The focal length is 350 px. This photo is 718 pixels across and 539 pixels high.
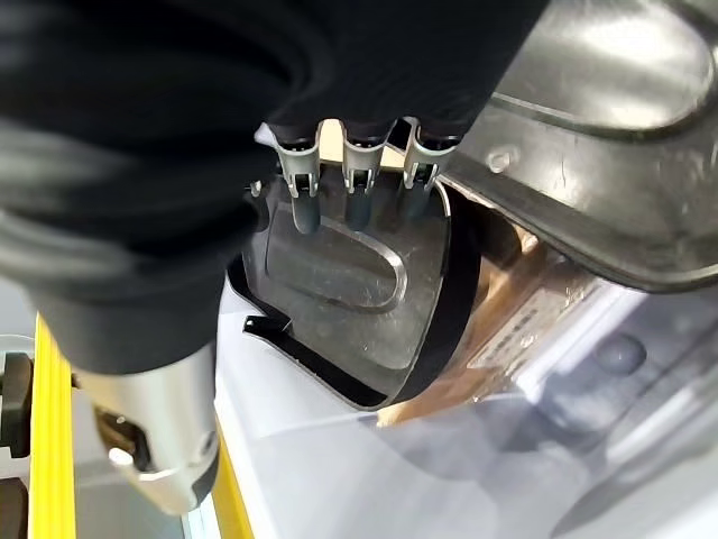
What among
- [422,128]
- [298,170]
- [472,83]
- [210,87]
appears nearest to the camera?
[210,87]

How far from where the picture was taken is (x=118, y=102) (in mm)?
39

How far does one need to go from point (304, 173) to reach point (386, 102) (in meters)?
0.075

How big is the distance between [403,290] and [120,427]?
18.8cm

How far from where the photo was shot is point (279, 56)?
5.2cm

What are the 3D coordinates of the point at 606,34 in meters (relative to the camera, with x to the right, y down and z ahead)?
(0.117, -0.111, 0.155)

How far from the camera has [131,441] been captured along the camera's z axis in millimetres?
65

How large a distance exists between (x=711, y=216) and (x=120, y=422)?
0.633 feet

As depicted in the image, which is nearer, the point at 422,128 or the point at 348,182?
the point at 422,128

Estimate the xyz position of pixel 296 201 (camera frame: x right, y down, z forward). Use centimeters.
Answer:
(-2.3, -4.3, 17.9)

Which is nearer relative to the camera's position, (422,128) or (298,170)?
(422,128)

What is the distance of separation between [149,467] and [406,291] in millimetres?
182

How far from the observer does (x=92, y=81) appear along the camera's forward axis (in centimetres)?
3.7

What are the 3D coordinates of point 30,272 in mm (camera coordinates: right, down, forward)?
(-40, -2, 45)

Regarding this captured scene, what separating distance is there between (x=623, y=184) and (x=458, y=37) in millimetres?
123

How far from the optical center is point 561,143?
0.157 metres

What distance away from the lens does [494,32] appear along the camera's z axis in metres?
0.066

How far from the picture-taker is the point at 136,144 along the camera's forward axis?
4.2 cm

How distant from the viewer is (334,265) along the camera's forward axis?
27.9cm

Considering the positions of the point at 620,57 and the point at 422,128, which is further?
the point at 620,57

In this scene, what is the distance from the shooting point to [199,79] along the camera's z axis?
1.69 inches

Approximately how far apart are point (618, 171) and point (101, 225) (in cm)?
18.1

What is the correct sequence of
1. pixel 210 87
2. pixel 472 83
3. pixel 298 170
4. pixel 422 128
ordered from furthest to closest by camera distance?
pixel 298 170
pixel 422 128
pixel 472 83
pixel 210 87
